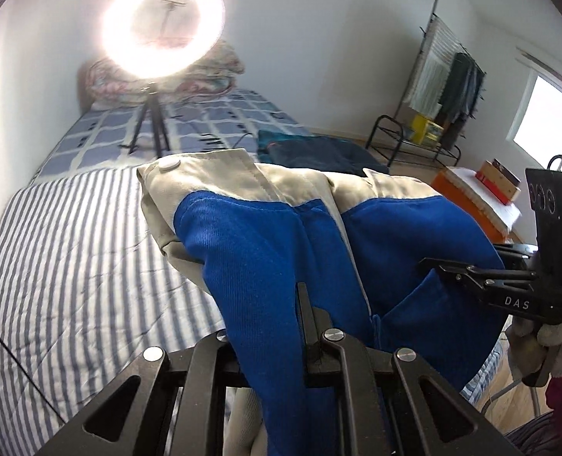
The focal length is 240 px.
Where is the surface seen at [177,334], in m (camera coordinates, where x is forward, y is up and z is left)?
(0.263, -0.138, 0.134)

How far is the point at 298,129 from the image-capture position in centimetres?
101.6

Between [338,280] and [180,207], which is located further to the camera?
[338,280]

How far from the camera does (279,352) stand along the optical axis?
0.218 ft

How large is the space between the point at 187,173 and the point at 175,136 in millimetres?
701

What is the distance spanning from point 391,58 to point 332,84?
2.434 feet

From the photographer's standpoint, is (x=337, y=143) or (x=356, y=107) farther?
(x=356, y=107)

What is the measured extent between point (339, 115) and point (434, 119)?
46.17 inches

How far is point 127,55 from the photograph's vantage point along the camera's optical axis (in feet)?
1.132

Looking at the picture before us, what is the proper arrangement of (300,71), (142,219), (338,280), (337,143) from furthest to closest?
(300,71) > (337,143) > (142,219) > (338,280)

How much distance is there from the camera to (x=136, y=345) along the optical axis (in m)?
0.230

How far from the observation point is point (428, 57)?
1361 millimetres

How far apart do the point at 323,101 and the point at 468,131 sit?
2253 millimetres

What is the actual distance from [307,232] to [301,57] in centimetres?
190.6

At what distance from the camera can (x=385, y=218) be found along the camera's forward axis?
17.6 centimetres

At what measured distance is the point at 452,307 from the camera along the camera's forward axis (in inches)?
5.04

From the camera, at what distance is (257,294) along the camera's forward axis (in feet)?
0.250

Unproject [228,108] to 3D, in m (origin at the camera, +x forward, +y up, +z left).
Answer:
(1.037, 0.591, 0.258)

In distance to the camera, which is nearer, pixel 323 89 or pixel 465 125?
pixel 323 89

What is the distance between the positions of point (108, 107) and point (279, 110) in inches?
36.02

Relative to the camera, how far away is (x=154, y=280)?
1.010 feet

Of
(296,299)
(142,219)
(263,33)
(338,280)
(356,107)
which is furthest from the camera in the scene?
(356,107)

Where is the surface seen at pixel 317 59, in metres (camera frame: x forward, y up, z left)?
(1.544, 1.370, -0.296)
